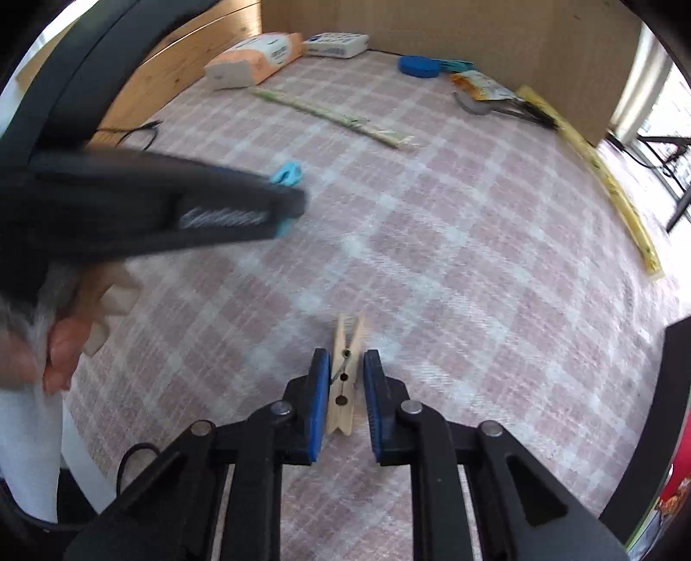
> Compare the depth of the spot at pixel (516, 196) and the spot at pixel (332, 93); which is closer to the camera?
The spot at pixel (516, 196)
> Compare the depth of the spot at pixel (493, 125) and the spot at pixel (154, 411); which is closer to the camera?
The spot at pixel (154, 411)
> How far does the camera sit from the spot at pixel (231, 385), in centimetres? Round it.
13 cm
